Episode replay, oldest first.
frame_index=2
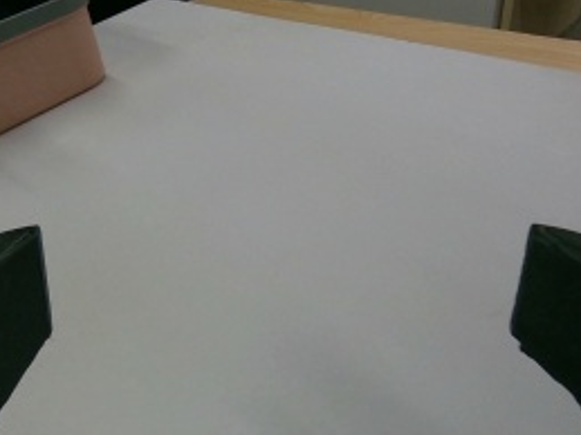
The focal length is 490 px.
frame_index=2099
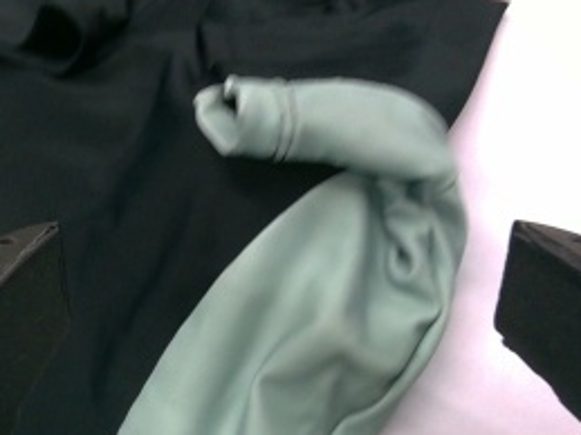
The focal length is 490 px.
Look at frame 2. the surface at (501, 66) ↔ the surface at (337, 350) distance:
27.6 centimeters
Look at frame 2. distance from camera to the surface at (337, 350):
21.0 centimeters
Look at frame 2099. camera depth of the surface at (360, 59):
22.2 centimeters
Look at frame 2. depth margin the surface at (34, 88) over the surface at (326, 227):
14.2 centimeters
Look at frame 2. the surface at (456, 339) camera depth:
20.9 centimeters
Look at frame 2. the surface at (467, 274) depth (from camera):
23.4 centimeters
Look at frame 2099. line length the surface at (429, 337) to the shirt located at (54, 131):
16.7 centimeters
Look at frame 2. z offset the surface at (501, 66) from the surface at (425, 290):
15.0 centimeters
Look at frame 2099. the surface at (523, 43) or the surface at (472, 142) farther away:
The surface at (523, 43)
